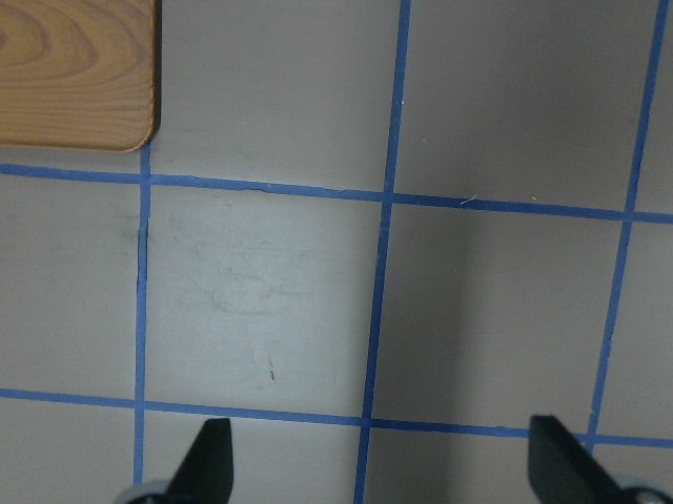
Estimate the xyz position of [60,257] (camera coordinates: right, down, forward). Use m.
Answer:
(-0.286, 0.007, 0.494)

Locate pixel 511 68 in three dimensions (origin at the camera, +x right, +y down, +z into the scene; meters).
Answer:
(0.163, -0.175, 0.466)

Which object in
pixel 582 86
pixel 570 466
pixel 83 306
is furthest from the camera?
pixel 83 306

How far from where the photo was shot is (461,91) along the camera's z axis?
0.47 metres

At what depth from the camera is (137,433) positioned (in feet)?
1.71

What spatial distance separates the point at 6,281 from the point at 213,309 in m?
0.21

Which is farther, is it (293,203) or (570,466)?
(293,203)

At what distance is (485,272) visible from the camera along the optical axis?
494mm

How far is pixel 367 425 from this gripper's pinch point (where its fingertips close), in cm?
38.0

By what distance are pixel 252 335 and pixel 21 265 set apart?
246 mm

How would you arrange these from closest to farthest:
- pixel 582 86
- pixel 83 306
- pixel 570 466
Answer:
pixel 570 466, pixel 582 86, pixel 83 306

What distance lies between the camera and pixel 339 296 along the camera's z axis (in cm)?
49.9

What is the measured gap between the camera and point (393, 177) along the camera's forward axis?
482 millimetres

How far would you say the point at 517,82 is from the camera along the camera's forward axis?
46.8 centimetres

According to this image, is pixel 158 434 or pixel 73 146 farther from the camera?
pixel 158 434

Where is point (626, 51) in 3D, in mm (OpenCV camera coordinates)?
(273, -191, 463)

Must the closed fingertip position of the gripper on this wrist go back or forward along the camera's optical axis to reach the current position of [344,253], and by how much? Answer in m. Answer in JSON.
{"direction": "forward", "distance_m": 0.332}

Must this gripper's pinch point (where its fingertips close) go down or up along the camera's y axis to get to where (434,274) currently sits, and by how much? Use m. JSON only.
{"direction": "up", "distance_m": 0.035}

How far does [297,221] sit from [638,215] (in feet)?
1.12

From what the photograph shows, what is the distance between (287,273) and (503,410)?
27.0cm

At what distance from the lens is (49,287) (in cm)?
49.9

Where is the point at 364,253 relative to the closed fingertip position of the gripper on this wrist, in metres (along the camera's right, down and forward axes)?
(0.012, -0.056, 0.332)

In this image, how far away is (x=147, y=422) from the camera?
51.8 cm

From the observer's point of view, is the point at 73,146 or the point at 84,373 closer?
the point at 73,146

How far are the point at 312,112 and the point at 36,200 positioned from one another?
29.0 cm

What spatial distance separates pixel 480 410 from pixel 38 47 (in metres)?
0.57

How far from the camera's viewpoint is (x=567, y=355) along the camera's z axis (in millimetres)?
506
